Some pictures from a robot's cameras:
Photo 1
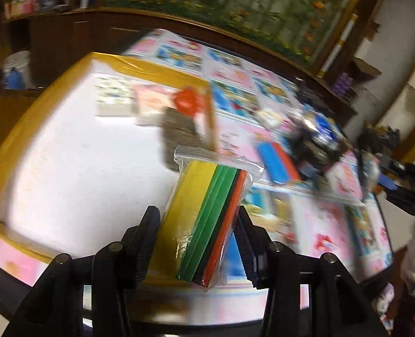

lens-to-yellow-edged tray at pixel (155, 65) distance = 0.289 metres
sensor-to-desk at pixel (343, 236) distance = 0.272 metres
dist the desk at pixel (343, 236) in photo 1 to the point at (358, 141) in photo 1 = 1.670 metres
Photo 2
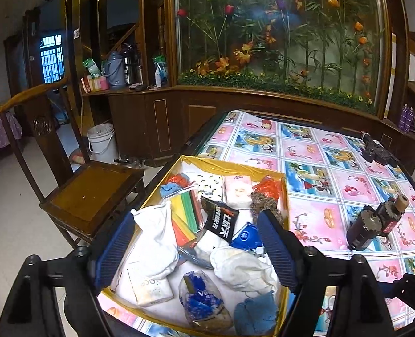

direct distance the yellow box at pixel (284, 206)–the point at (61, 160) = 0.947 metres
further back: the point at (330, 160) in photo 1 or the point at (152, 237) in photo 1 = the point at (330, 160) in photo 1
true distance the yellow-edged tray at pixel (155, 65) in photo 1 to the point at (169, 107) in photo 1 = 0.113 metres
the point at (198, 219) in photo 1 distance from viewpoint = 0.098 metres
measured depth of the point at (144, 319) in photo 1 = 0.119 metres
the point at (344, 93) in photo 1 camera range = 1.287 metres
